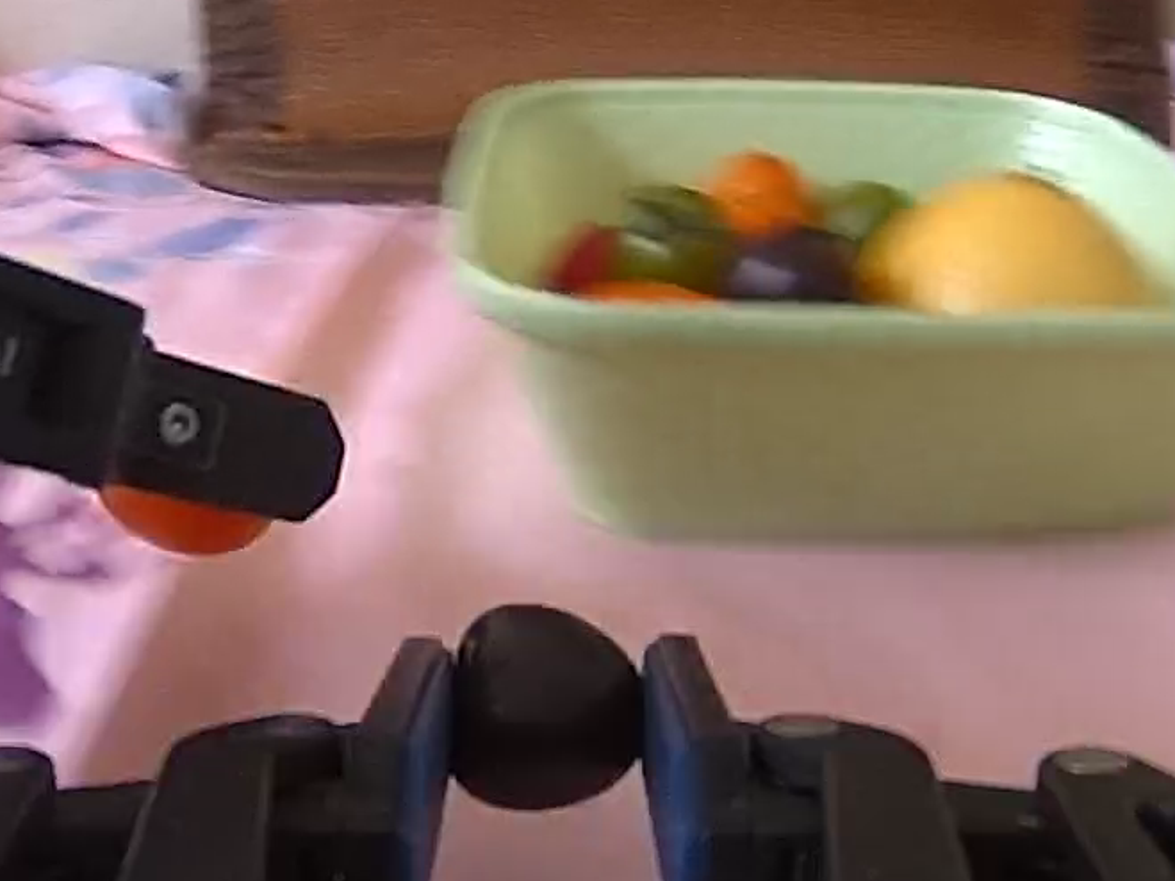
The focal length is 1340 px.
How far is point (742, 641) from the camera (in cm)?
22.4
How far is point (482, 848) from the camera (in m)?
0.182
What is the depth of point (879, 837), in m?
0.080
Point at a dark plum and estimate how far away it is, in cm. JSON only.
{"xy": [546, 705], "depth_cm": 12.6}
